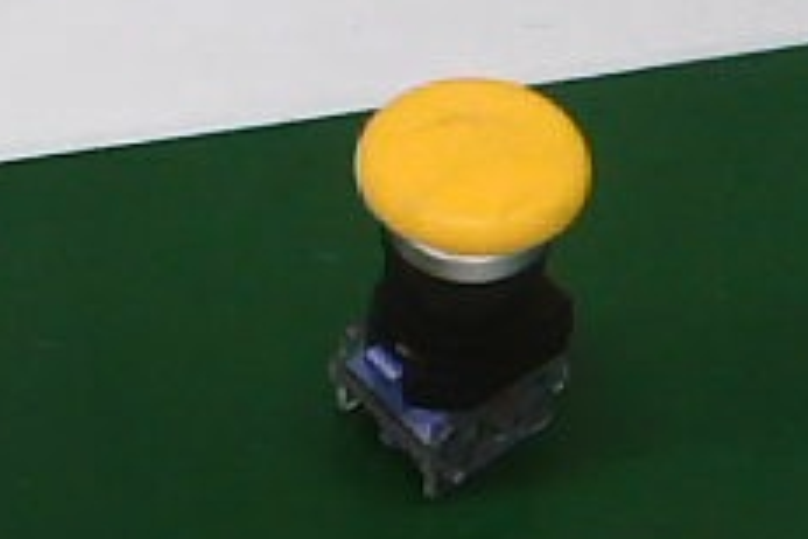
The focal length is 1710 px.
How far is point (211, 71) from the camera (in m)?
0.493
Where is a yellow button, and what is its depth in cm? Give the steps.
Pixel: (473, 166)
Edges: (355, 166), (589, 166)
Apparent size = 589 - 355 = 234 px
Actual size ~ 3.7 cm
Distance = focal length * actual size / apparent size = 1710 * 3.7 / 234 = 27.0 cm
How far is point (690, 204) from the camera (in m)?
0.369
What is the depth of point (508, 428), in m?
0.321
